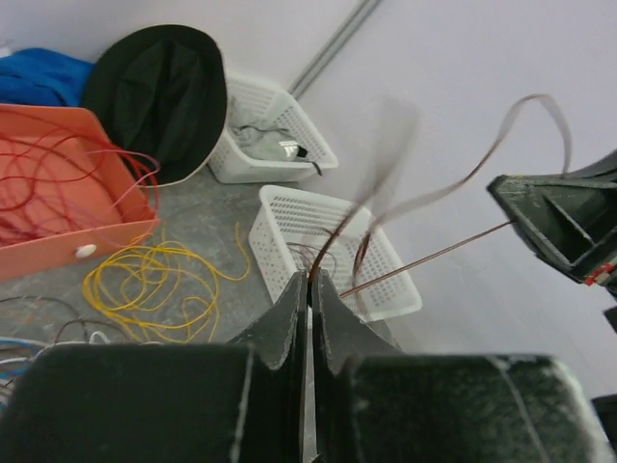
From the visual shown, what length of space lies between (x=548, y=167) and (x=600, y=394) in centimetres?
41.2

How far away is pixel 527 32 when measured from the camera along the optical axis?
2.253ft

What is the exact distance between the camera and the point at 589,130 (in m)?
0.643

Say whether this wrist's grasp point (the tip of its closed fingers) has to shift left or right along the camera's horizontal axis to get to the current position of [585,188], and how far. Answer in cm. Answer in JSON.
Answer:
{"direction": "right", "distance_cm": 18.9}

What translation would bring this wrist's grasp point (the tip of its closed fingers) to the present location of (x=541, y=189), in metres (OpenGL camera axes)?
(0.157, 0.048, -0.107)

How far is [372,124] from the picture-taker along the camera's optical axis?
34.64 inches

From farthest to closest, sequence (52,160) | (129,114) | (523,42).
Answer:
(523,42), (129,114), (52,160)

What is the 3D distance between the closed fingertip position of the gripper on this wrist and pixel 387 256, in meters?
0.702

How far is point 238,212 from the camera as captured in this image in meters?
0.719

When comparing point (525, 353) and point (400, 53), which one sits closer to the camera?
point (525, 353)

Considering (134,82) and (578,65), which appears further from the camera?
(578,65)

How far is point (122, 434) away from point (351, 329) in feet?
0.205

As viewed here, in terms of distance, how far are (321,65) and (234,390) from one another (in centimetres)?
99.4

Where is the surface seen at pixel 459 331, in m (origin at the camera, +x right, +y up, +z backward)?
(0.307, -0.208, -0.794)

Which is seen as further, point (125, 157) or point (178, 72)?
point (178, 72)

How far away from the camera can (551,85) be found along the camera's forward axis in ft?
2.202

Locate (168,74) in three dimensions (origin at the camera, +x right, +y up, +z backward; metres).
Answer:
(-0.236, 0.256, -0.607)

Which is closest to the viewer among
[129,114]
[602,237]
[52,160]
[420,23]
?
[602,237]

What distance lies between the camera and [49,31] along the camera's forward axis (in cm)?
57.5

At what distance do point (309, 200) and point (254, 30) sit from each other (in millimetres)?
374

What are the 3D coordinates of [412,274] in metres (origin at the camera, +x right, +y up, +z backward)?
(0.220, -0.093, -0.847)

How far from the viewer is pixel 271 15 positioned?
762 millimetres

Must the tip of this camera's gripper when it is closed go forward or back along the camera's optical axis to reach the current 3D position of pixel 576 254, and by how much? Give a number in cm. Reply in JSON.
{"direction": "forward", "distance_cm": 11.4}

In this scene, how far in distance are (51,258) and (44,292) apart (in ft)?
0.123

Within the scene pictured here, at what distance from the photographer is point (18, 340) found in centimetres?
36.6

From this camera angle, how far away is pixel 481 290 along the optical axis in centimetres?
76.3

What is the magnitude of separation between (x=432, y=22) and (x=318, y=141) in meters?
0.354
